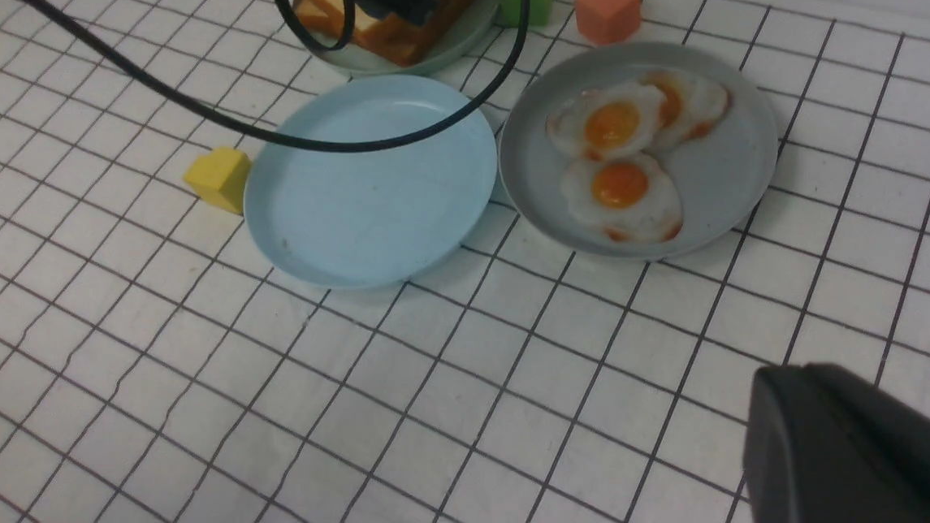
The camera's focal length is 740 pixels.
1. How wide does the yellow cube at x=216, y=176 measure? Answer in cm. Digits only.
4.1
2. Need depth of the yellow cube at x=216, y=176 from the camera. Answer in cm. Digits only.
53.6
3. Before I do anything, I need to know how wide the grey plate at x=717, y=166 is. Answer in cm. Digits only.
18.6
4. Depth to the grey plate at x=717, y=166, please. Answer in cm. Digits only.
50.1
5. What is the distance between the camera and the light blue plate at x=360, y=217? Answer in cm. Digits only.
53.6
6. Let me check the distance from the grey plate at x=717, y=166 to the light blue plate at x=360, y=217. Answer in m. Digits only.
0.254
